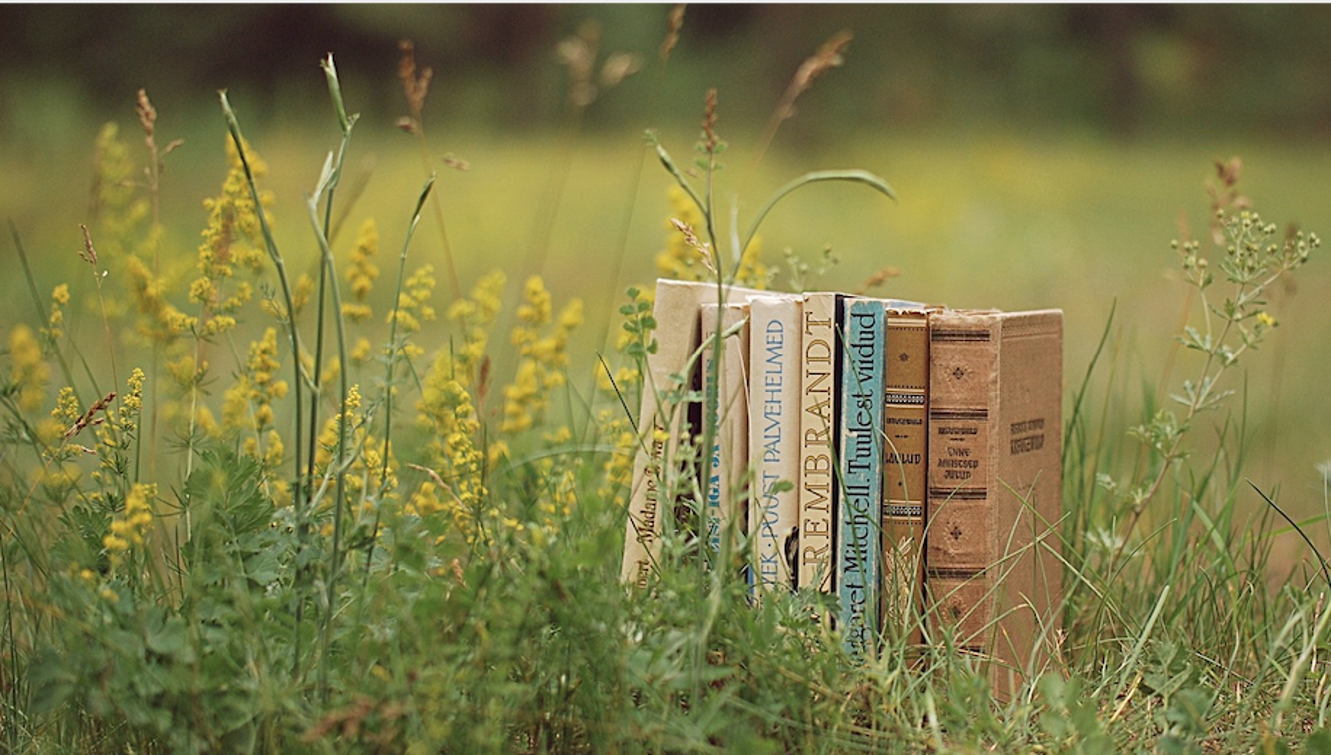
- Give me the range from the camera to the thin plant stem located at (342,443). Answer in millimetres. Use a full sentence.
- From where the picture was taken, the thin plant stem located at (342,443) is about 864 millimetres away.
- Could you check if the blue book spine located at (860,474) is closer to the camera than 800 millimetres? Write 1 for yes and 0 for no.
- 0
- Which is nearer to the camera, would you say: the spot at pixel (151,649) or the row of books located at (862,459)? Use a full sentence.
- Depth-wise, of the spot at pixel (151,649) and the row of books located at (862,459), the nearer is the spot at pixel (151,649).
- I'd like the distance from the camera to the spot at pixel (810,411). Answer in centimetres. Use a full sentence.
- The spot at pixel (810,411) appears at a camera distance of 101.2 centimetres.
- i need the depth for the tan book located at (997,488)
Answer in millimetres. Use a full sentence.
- Along the camera's viewing axis, the tan book located at (997,488) is 1012 millimetres out.
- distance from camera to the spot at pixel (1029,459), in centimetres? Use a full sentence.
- The camera is separated from the spot at pixel (1029,459) by 105.2 centimetres.
